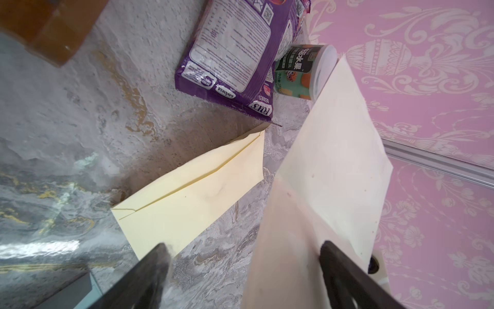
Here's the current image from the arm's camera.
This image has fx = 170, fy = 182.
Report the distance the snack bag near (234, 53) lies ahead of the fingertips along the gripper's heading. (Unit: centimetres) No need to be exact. Roughly 12 cm ahead of the tips.
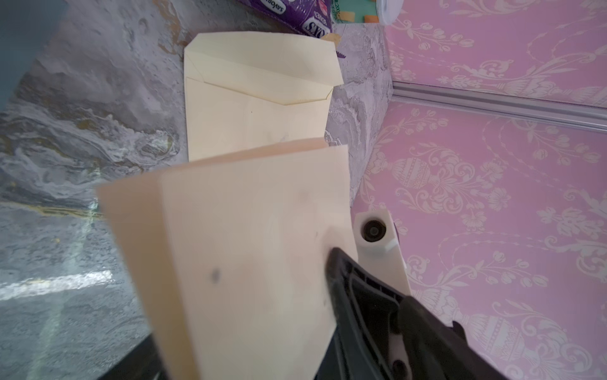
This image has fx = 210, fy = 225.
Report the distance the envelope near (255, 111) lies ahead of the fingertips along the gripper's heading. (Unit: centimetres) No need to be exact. Roughly 16 cm ahead of the tips.
